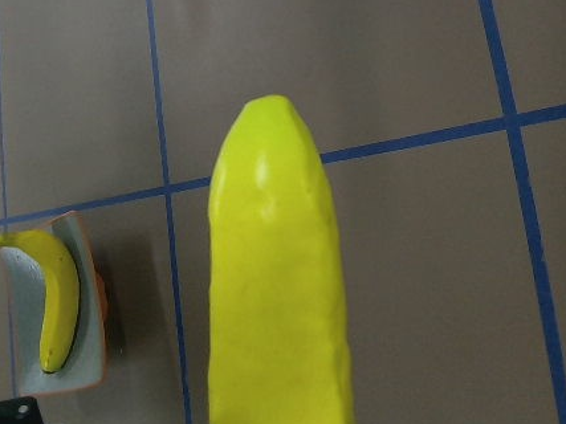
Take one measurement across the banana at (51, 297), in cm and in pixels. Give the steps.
True size ≈ 15.4 cm
Edge pixels: (27, 231), (70, 348)
Size in pixels = √((70 − 27)² + (348 − 231)²) = 125 px
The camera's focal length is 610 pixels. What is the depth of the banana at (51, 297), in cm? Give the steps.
Distance from the camera = focal length × true size / size in pixels = 610 × 15.4 / 125 = 75.2 cm
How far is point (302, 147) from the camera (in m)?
0.16
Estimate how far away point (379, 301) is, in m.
0.53
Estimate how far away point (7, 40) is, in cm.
102.6
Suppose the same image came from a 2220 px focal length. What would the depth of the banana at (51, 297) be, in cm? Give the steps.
Distance from the camera = focal length × true size / size in pixels = 2220 × 15.4 / 125 = 273.5 cm
